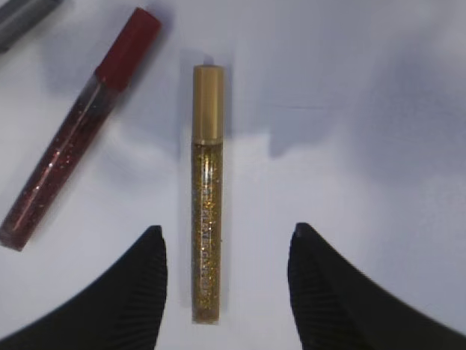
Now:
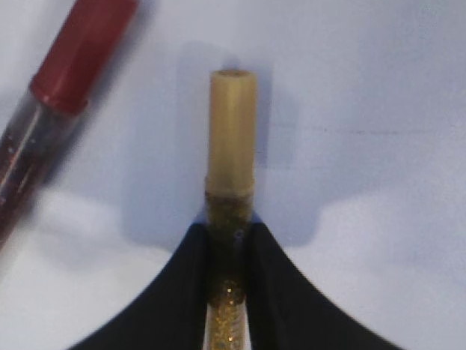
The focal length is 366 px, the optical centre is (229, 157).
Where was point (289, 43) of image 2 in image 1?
[243, 50]
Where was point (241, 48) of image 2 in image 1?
[216, 53]
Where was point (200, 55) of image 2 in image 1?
[192, 57]
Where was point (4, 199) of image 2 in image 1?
[72, 143]
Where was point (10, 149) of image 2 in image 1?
[79, 111]
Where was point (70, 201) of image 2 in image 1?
[109, 150]
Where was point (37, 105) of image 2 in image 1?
[98, 83]
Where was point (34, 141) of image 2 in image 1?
[95, 106]
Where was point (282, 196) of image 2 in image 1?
[243, 147]
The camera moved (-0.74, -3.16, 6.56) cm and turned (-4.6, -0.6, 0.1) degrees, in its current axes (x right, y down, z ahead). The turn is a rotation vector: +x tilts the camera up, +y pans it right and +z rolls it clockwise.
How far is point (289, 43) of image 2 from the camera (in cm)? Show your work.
In image 1: (243, 50)
Lens distortion: small
With the camera's turn undone = (243, 50) rotated by (4.6, 0.6, -0.1) degrees = (247, 17)
Shift in x = 247 - 289 = -42 px
Pixels from centre = 247 - 229 = 18 px
Depth = (focal length * move right - pixels from centre * move ahead) / shift = (366 * (-0.74) - 18 * 6.56) / (-42) = (-270.84 - 118.08) / (-42) = -388.92 / (-42) = 9.3 cm
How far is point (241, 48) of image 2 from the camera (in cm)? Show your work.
In image 1: (216, 53)
Lens distortion: small
With the camera's turn undone = (216, 53) rotated by (4.6, 0.6, -0.1) degrees = (219, 20)
Shift in y = 20 - 48 = -28 px
Pixels from centre = 20 - 157 = -137 px
Depth = (focal length * move down - pixels from centre * move ahead) / shift = (366 * (-3.16) - (-137) * 6.56) / (-28) = (-1156.56 - (-898.72)) / (-28) = -257.84 / (-28) = 9.2 cm
